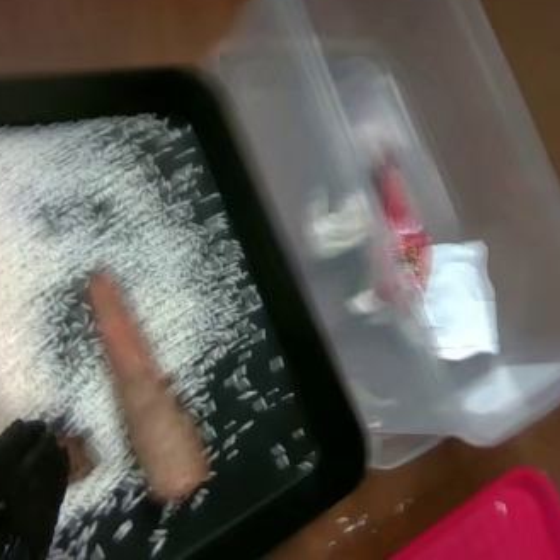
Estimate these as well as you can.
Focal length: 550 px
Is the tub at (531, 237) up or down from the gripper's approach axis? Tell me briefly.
You'd move down.
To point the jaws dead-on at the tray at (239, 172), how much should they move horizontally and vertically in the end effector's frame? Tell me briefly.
Move the gripper 2.3 in left and 1.4 in down.
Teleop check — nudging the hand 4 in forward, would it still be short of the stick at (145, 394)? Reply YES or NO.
YES
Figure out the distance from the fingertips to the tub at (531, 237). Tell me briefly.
My estimate: 14.4 in.
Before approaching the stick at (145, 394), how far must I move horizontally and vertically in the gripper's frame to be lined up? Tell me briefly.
It's 3.6 in left and 4.3 in down.
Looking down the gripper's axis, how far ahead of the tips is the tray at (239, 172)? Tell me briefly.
The tray at (239, 172) is 10.6 in ahead.
